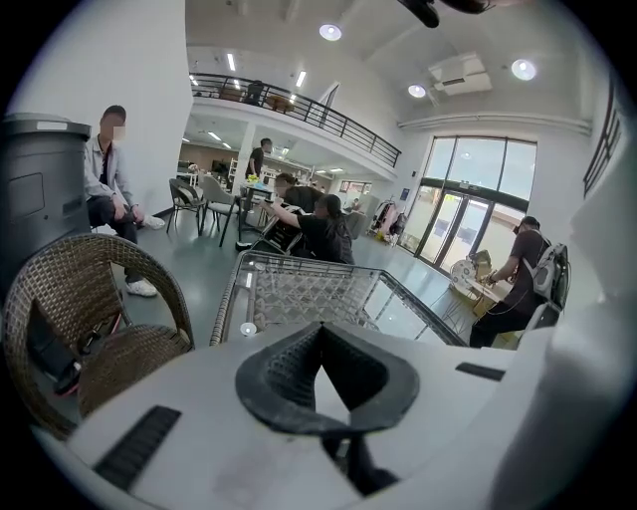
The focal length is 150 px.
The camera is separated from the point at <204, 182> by 1.3m.
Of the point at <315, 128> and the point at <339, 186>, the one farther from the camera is the point at <339, 186>.
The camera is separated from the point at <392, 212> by 4.6m.
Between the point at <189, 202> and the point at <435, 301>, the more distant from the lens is the point at <435, 301>.
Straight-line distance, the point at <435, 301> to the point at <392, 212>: 3.3m.
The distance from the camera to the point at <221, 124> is 3.2m.
